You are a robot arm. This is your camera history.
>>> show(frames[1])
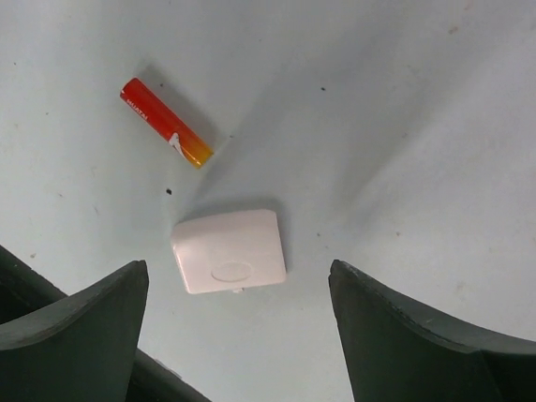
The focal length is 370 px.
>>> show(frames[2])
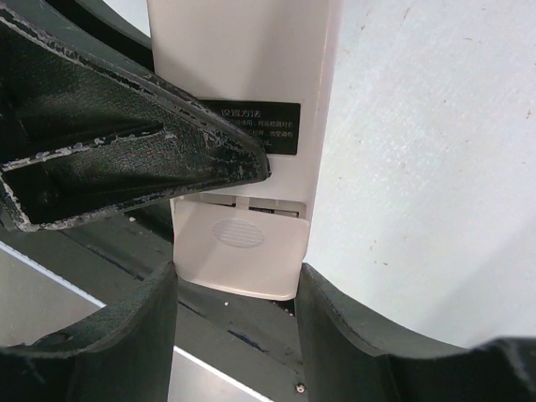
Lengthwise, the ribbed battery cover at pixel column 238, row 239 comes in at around 47 mm.
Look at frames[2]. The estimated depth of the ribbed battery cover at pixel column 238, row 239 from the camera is 133 mm.
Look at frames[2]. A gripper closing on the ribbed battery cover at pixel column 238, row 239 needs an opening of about 32 mm.
